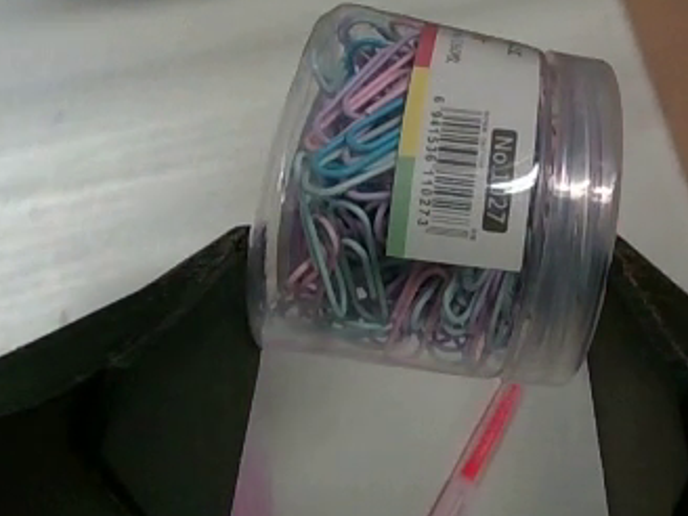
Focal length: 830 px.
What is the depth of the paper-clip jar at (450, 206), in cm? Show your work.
Real span: about 5.4 cm
Endpoints: (266, 166), (612, 242)
Span in pixels = sqrt((612 - 266)^2 + (242 - 166)^2) = 354 px
Distance = focal length * real span / span in pixels = 830 * 5.4 / 354 = 12.7 cm
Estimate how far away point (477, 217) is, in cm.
12.1
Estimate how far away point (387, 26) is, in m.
0.136
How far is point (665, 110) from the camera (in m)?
0.392
